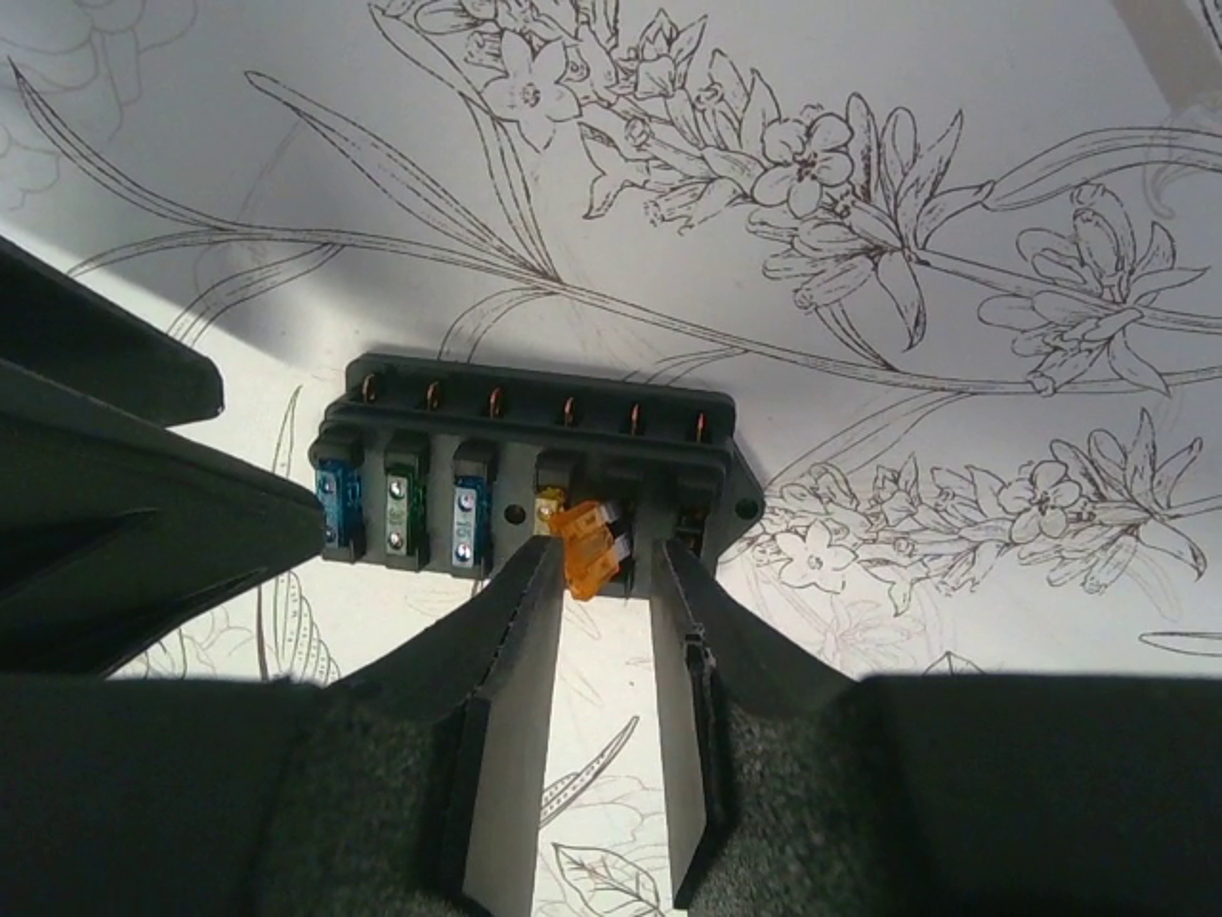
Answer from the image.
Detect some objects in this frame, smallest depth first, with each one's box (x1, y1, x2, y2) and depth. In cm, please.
yellow blade fuse: [548, 501, 630, 600]; 16.3 cm
yellow blade fuse: [533, 487, 565, 535]; 16.3 cm
blue blade fuse: [451, 441, 496, 577]; 16.4 cm
blue blade fuse: [309, 428, 365, 562]; 16.7 cm
green blade fuse: [384, 434, 430, 569]; 16.8 cm

